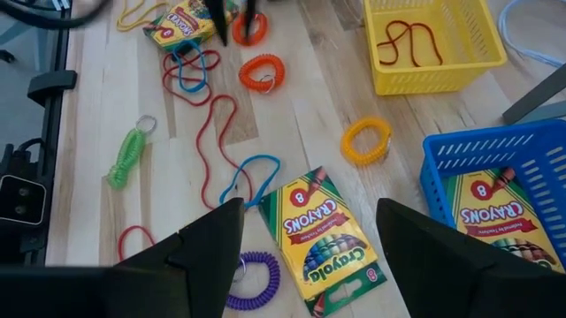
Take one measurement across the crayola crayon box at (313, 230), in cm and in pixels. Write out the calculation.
Real span ≈ 11.4 cm
Opposite edges: (288, 184), (352, 300)
Apparent span = √((352 − 288)² + (300 − 184)²) = 132 px
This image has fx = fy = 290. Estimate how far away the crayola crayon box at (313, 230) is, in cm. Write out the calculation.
Distance = focal length × real span ÷ apparent span = 290 × 11.4 ÷ 132 = 25.0 cm
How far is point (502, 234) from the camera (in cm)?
23.6
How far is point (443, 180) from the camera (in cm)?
26.1
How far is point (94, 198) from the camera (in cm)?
30.2
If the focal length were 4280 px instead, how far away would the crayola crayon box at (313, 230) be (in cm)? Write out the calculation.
Distance = focal length × real span ÷ apparent span = 4280 × 11.4 ÷ 132 = 369.6 cm
